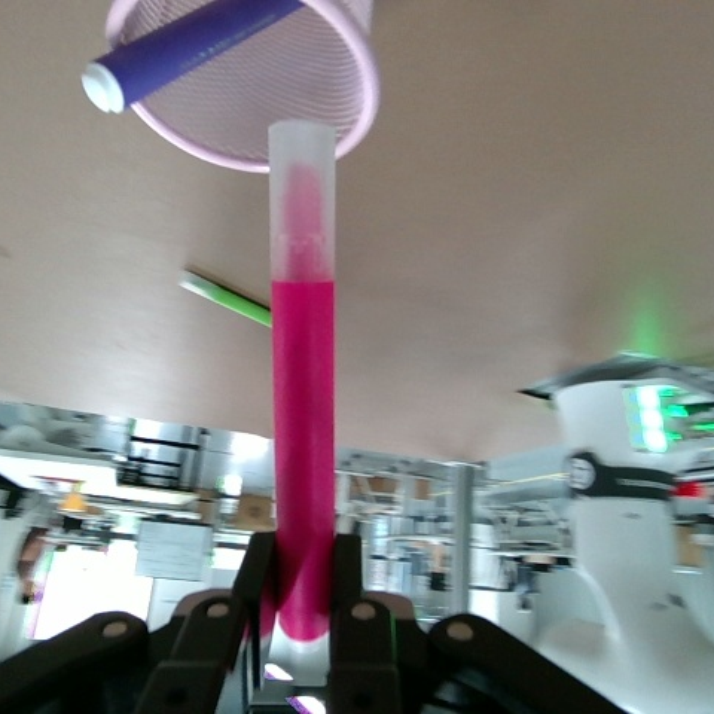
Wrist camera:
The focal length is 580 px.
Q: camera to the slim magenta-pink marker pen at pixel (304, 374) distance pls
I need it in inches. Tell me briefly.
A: 5.3 inches from the camera.
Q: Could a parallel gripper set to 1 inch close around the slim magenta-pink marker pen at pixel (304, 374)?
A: Yes.
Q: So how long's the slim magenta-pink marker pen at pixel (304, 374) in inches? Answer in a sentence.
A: It's about 4.8 inches long.
